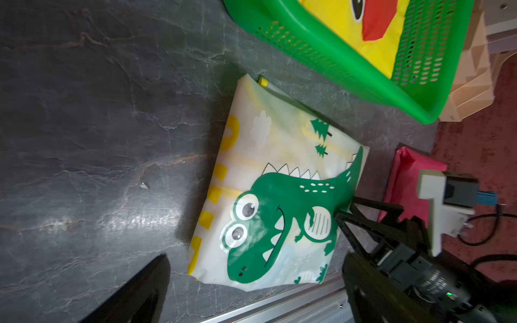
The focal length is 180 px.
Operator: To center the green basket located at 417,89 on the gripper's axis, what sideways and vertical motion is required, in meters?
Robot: 0.262 to the right, 0.052 up
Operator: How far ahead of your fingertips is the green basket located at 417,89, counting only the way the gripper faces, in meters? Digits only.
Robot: 0.249
